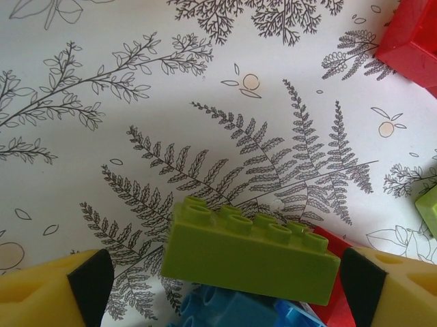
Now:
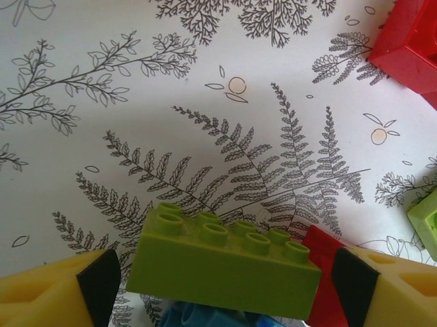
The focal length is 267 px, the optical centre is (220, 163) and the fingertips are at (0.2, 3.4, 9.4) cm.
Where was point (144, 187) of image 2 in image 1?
[165, 179]
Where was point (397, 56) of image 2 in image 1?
[402, 51]
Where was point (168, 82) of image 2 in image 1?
[186, 79]
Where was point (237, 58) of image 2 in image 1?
[251, 56]
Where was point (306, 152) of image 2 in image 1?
[317, 144]
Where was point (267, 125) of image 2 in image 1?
[279, 119]
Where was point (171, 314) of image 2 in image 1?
[191, 299]
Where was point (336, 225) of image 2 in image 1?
[346, 215]
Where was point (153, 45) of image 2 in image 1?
[173, 45]
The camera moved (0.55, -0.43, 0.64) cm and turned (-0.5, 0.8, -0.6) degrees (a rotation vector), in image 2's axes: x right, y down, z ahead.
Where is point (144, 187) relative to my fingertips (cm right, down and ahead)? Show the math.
In image 1: (165, 179)
Lens distortion: small
With the camera's turn undone = (165, 179) rotated by (0.5, -0.8, 0.6) degrees = (161, 176)
Disparity in x = 161 - 144 = 17 px
Pixels from centre = 161 - 220 = -59 px
Depth = (focal length * move right - pixels from centre * move ahead) / disparity = (267 * 0.55 - (-59) * 0.64) / 17 = (146.85 - (-37.76)) / 17 = 184.61 / 17 = 10.9 cm
Right of the camera = (x - centre x) * depth / focal length = (144 - 220) * 10.9 / 267 = -3.1 cm
Down from the camera = (y - centre y) * depth / focal length = (187 - 163) * 10.9 / 267 = 1.0 cm
From the fingertips = (right, down, depth) - fingertips = (-3.1, 1.0, 10.9) - (0.2, 3.4, 9.4) = (-3.3, -2.4, 1.5) cm
Between the fingers? no
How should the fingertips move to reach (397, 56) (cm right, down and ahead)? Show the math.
In image 1: (402, 51)
Lens distortion: small
With the camera's turn undone = (402, 51) rotated by (0.5, -0.8, 0.6) degrees = (398, 51)
Disparity in y = 51 - 56 = -5 px, too small to triangulate
Depth by eye: about 10.6 cm
Right of the camera: about 7.1 cm
Down from the camera: about -4.4 cm
From the fingertips = (right, down, depth) - fingertips = (7.1, -4.4, 10.6) - (0.2, 3.4, 9.4) = (6.9, -7.8, 1.2) cm
Between the fingers? no
